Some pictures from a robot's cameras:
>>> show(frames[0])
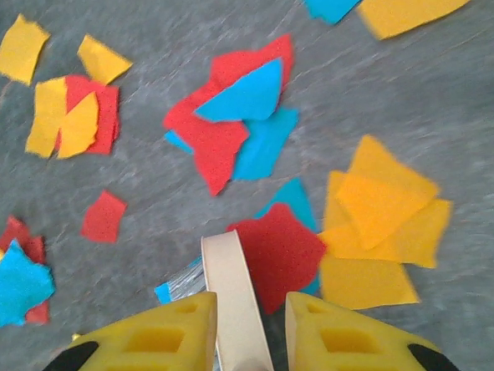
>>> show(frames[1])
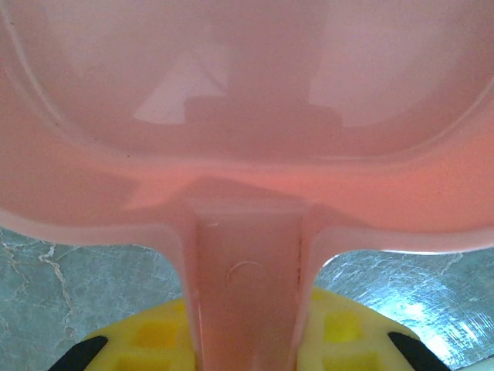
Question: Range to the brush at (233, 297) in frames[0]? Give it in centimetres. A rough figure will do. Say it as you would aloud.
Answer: sixteen centimetres

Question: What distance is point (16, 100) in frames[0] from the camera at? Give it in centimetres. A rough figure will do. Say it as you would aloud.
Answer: thirty-three centimetres

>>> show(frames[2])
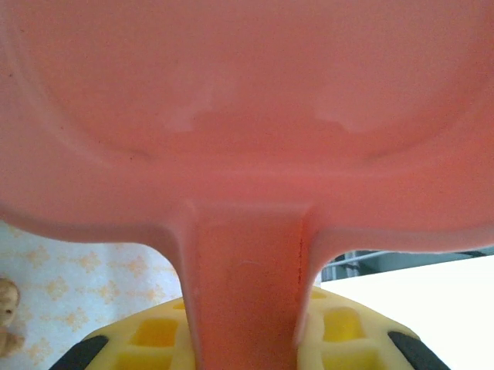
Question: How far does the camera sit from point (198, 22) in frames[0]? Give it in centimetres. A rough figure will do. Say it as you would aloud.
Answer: twenty-five centimetres

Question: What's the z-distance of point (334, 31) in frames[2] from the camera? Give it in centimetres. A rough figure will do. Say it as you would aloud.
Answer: seven centimetres

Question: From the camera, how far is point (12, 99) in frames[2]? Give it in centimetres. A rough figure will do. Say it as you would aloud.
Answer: eight centimetres

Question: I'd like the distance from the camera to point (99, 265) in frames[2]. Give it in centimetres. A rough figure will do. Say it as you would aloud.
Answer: eighty-one centimetres

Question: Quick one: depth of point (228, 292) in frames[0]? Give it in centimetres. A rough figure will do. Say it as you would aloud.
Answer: sixteen centimetres

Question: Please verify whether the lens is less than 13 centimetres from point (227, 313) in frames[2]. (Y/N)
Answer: Y

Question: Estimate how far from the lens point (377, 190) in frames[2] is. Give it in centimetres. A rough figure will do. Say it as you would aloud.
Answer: seven centimetres

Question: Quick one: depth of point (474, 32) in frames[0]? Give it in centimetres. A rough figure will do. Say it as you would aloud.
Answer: eighteen centimetres

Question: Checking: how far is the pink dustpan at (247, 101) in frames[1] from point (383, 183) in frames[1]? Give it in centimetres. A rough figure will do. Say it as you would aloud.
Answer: four centimetres

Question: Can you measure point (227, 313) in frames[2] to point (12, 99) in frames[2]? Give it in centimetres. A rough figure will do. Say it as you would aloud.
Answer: eight centimetres

